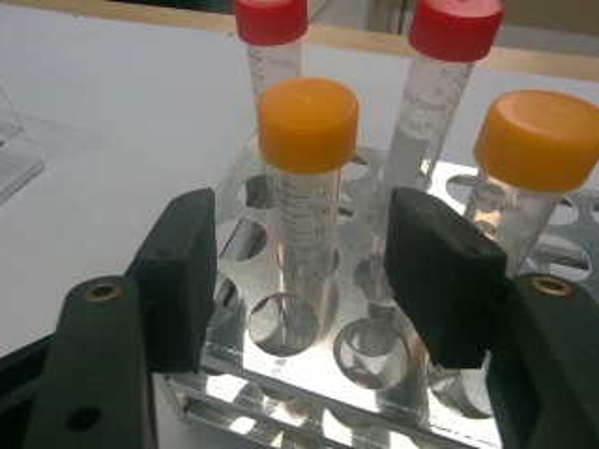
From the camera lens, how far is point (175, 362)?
0.075 metres

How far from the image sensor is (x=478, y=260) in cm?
7.1

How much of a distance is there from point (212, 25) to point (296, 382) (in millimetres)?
489

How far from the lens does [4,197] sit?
9.58 inches

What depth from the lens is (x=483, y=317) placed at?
75 mm

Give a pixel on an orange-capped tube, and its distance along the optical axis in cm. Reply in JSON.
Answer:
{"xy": [306, 176], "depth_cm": 7.5}

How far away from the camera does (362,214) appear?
0.447 feet

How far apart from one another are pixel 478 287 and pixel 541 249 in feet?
0.227

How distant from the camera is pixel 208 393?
4.57 inches

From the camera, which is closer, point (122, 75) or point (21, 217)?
point (21, 217)

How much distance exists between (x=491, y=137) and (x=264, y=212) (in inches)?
2.98

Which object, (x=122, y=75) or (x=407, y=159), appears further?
(x=122, y=75)

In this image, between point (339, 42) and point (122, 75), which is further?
point (339, 42)

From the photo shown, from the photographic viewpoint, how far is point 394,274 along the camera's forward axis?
0.097m

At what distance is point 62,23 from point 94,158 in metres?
0.277

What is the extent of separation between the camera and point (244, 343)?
0.342 feet

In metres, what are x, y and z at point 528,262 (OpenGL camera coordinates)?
(0.067, -0.011, -0.123)

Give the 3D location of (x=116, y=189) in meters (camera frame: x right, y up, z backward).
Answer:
(-0.117, 0.022, -0.253)
